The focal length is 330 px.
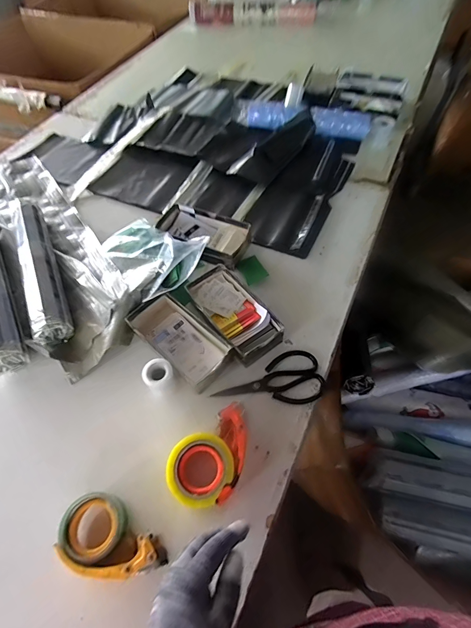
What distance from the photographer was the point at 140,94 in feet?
4.266

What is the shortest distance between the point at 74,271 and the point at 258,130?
0.751 metres

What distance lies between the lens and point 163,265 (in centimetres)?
72.9

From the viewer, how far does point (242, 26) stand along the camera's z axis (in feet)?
5.812

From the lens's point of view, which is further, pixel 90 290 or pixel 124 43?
pixel 124 43

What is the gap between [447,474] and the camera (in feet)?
2.598

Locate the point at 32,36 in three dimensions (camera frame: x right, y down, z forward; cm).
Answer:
(-126.6, -173.2, 207.1)

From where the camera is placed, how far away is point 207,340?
0.692m

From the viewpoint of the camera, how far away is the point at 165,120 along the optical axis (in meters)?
1.169

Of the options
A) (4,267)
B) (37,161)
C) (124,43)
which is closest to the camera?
(4,267)

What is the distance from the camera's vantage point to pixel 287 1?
5.795 feet

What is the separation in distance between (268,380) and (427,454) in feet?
1.764

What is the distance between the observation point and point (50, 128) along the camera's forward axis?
123.4cm

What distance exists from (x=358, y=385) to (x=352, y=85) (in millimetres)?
1079

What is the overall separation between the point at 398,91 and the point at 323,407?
1156 mm

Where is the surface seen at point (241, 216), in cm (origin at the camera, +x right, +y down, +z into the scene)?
(1.6, -25.5, 87.1)

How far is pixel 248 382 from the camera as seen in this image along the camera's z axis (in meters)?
0.655

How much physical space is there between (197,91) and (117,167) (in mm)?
494

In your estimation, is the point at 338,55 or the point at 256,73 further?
the point at 256,73

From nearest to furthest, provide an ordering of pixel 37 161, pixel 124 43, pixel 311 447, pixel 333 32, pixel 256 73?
pixel 311 447
pixel 37 161
pixel 333 32
pixel 256 73
pixel 124 43

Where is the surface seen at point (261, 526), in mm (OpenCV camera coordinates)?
(41, 337, 526)

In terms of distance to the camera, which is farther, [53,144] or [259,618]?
[53,144]

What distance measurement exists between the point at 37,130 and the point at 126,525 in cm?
137.2
